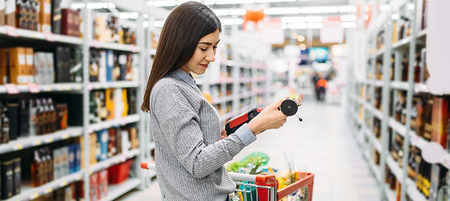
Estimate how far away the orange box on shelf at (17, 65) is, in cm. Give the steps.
Opposite edges: (16, 47), (18, 84)
Physical span ≈ 26.1 cm
Span in pixels = √((18 − 16)² + (84 − 47)²) = 37 px
Focal length ≈ 400 px
Distance from the camera = focal length × physical span / span in pixels = 400 × 26.1 / 37 = 282.2 cm
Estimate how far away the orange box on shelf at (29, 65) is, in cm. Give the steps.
Opposite edges: (29, 47), (30, 83)
Physical span ≈ 26.2 cm
Span in pixels = √((30 − 29)² + (83 − 47)²) = 36 px
Distance from the camera = focal length × physical span / span in pixels = 400 × 26.2 / 36 = 291.1 cm
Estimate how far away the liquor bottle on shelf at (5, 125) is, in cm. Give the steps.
Opposite edges: (4, 106), (4, 143)
Physical span ≈ 25.3 cm
Span in pixels = 143 − 106 = 37 px
Distance from the camera = focal length × physical span / span in pixels = 400 × 25.3 / 37 = 273.5 cm
